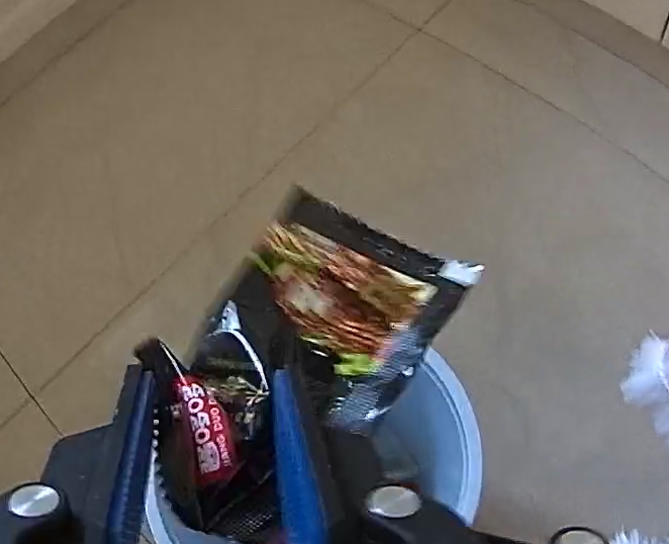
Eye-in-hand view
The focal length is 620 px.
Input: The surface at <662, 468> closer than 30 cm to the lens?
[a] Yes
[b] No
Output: b
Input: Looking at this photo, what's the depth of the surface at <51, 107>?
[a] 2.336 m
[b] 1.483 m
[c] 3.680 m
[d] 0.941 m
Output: d
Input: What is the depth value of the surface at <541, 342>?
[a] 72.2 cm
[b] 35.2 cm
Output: a
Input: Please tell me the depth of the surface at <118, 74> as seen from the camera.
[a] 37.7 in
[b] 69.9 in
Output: a
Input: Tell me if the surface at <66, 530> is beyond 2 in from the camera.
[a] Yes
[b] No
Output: a
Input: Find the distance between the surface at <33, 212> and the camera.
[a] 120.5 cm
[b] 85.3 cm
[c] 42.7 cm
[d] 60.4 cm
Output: b
